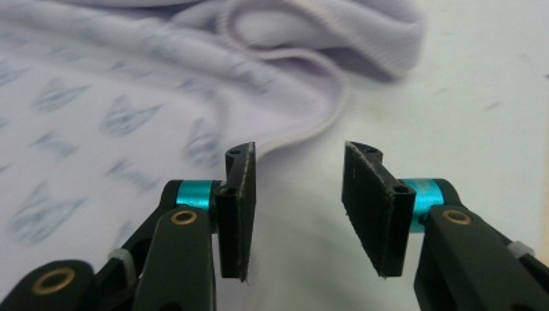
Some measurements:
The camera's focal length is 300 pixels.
> Find the depth of the spot at pixel (460, 51). [mm]
Roughly 167 millimetres
> The spot at pixel (328, 208) from the spot at pixel (529, 119), distance (mm)?
Roughly 105 millimetres
> Could you estimate how far the spot at pixel (328, 208) is from the camera (mm)?
Roughly 124 millimetres
> What is the depth value of the spot at pixel (164, 106) (mm)?
Roughly 164 millimetres
